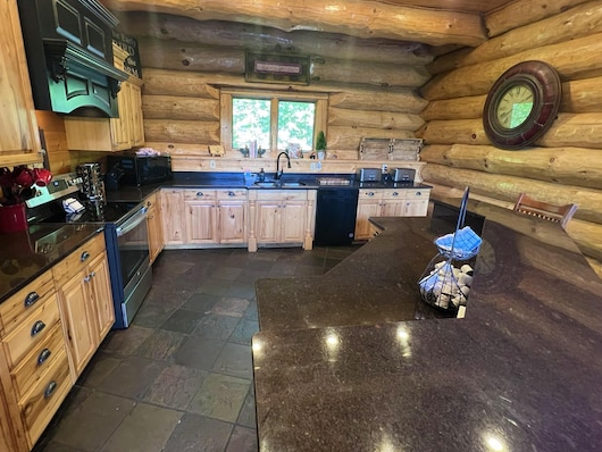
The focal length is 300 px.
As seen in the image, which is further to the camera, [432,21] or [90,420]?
[432,21]

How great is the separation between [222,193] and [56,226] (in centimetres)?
190

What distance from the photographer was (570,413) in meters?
0.70

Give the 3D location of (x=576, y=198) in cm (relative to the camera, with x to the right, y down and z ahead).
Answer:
(243, -26, 279)

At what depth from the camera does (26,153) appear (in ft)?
5.13

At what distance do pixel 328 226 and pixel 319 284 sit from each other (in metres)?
2.75

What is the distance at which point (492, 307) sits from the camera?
1101mm

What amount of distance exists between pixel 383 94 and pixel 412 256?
3355 millimetres

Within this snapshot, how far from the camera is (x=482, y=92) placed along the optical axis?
12.3 ft

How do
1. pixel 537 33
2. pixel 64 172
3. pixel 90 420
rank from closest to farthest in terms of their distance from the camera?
1. pixel 90 420
2. pixel 64 172
3. pixel 537 33

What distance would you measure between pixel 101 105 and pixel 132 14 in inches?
65.4

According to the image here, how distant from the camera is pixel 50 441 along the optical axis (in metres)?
1.54

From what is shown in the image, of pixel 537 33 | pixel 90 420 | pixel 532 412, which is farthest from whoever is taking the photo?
pixel 537 33

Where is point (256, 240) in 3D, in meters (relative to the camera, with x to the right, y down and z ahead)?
(-0.61, 0.18, 3.95)

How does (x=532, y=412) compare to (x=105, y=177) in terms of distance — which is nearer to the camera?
(x=532, y=412)

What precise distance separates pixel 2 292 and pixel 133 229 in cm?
133

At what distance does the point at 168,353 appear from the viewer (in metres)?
2.16

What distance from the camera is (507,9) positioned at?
3.22 meters

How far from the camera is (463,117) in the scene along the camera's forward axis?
3997 mm

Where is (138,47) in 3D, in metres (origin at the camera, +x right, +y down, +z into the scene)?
(-1.99, -2.18, 3.41)

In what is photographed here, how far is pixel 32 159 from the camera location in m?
1.60

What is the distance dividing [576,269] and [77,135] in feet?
11.8
